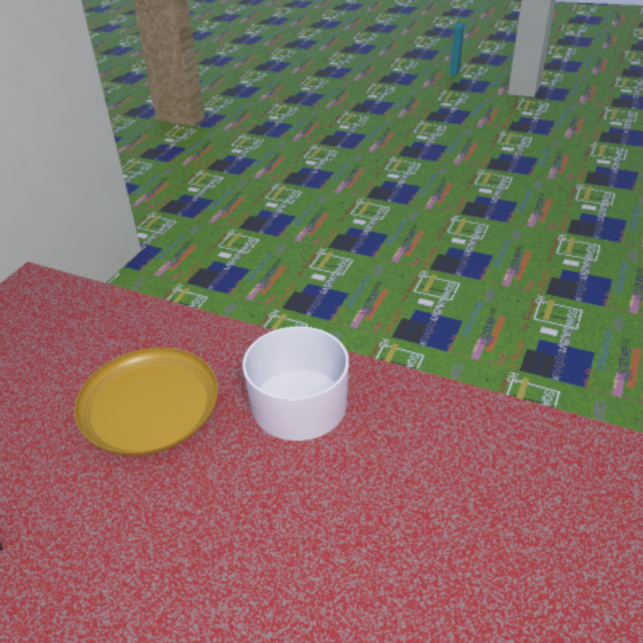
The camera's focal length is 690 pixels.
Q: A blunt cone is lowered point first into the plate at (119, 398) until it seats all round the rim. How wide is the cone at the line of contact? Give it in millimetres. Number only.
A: 159
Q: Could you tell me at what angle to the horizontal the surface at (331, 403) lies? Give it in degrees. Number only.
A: 87
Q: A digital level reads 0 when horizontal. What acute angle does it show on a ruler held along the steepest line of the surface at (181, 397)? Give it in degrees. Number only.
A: 0
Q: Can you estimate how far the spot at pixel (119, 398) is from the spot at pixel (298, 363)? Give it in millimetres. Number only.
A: 210
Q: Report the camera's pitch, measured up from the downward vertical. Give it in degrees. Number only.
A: 50
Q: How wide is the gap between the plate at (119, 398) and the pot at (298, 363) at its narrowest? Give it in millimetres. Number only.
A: 35
